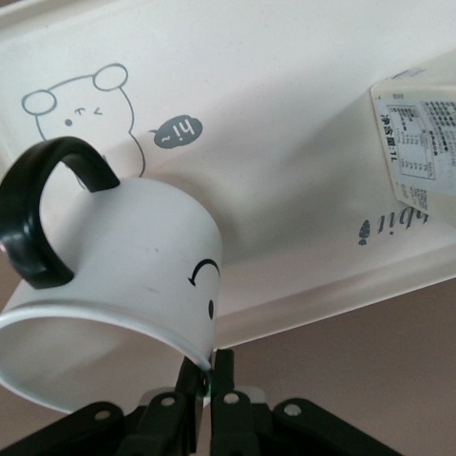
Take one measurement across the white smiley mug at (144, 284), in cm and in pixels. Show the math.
Actual span ≈ 7.9 cm
Opposite edges: (14, 267), (216, 294)
Span in pixels = √((216 − 14)² + (294 − 267)²) = 204 px
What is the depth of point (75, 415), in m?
0.11
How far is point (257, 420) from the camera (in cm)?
11.3
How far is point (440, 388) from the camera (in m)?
0.29
